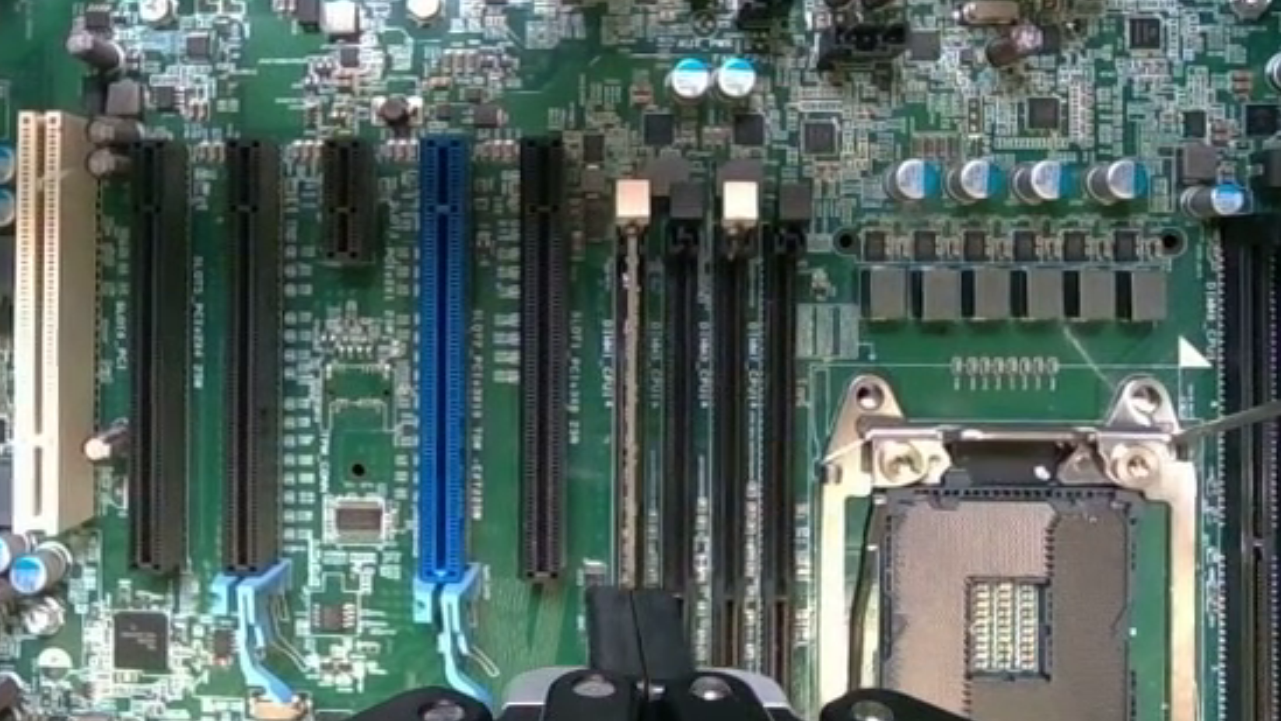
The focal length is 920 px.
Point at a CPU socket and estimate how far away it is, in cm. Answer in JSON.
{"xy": [1002, 591], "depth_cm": 18.8}
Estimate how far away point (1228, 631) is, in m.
0.186
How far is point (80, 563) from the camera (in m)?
0.198
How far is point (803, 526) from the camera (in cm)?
19.1
